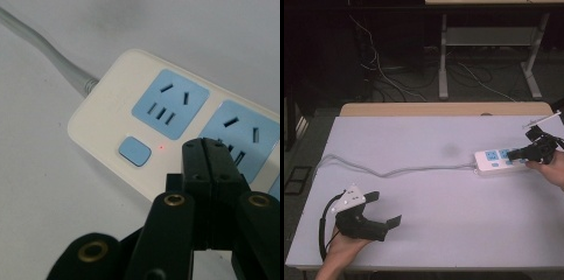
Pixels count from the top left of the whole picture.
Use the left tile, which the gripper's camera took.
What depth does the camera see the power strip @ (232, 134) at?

about 11.9 centimetres

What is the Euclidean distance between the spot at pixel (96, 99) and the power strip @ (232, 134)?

about 8.4 centimetres

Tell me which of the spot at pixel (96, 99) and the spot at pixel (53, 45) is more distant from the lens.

the spot at pixel (53, 45)

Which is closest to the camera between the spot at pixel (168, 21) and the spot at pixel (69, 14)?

the spot at pixel (168, 21)

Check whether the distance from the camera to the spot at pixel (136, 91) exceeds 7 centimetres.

yes

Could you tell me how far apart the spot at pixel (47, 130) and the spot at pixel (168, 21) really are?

about 12.5 centimetres

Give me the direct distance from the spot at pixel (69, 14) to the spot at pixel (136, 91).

about 14.2 centimetres

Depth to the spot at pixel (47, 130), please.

about 20.3 centimetres

